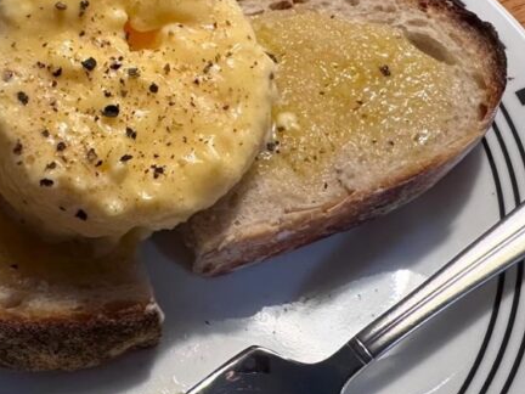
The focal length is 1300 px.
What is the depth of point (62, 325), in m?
0.293
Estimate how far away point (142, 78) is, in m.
0.304
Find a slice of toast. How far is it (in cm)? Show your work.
Location: (351, 113)
Opposite edges: (203, 271), (458, 1)
Size in pixels = sqrt((458 - 203)**2 + (271 - 1)**2) = 371 px
True size ~ 9.4 cm
Depth = focal length * true size / size in pixels = 1300 * 9.4 / 371 = 32.9 cm
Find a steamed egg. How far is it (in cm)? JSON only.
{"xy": [119, 88], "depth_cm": 30.3}
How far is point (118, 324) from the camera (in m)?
0.292
